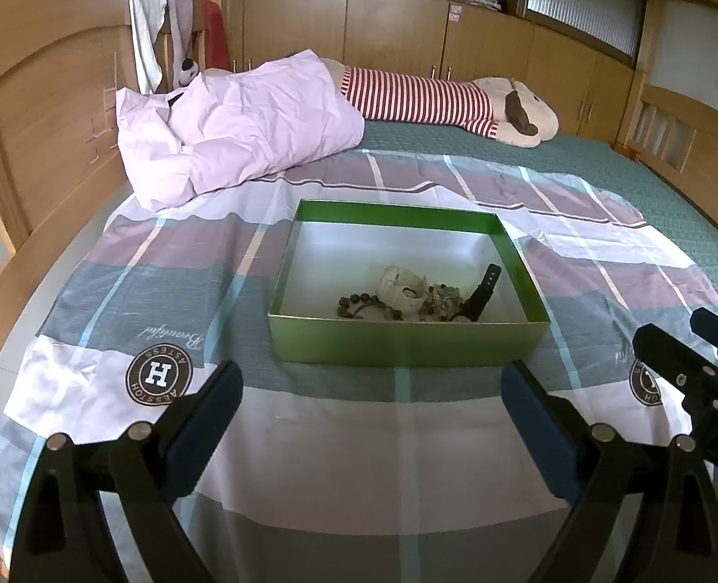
1. Depth to the green box at [402, 341], please. Give it in mm.
305
2. Along the viewing direction, how far away is the striped plush toy at [440, 102] in mm?
943
3. what depth is the pink quilt at [239, 135] at
Give it in mm.
562
4. Need depth of pixel [484, 176] from the camera. Give it in mm.
704
5. Give me the range from the camera to pixel [541, 289]. Give it in mm.
437
